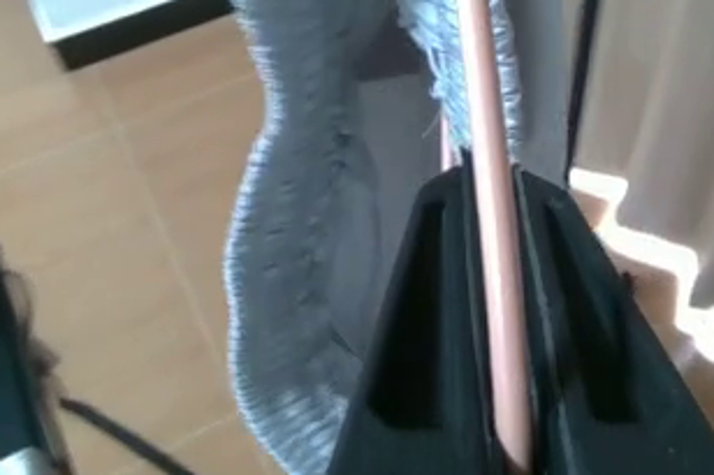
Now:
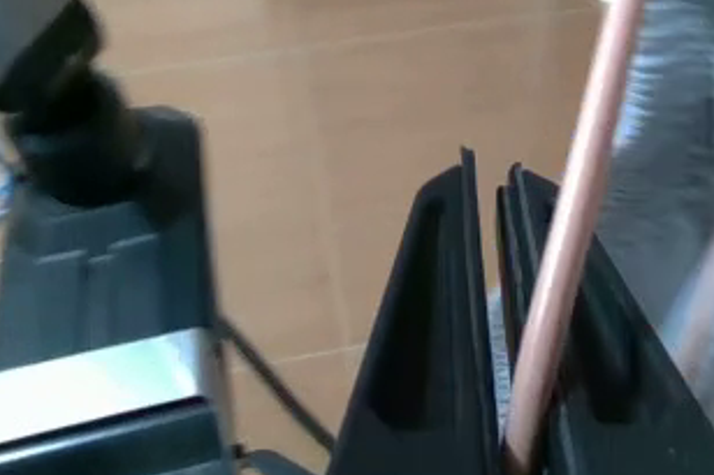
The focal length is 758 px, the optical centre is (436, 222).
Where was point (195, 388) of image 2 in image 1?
out of view
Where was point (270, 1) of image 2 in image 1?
[78, 84]
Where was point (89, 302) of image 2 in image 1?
out of view
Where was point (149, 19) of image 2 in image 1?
out of view
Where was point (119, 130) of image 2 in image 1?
out of view
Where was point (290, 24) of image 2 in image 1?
[104, 103]
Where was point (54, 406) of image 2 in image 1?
out of view
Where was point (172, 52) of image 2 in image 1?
out of view
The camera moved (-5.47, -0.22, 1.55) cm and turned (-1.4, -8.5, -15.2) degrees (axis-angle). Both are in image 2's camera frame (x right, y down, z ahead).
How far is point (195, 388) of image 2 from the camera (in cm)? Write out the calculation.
In image 1: out of view, so can't triangulate
Depth by eye ≈ 46.9 cm
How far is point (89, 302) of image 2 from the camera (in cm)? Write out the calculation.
In image 1: out of view, so can't triangulate
Depth by eye ≈ 50.5 cm
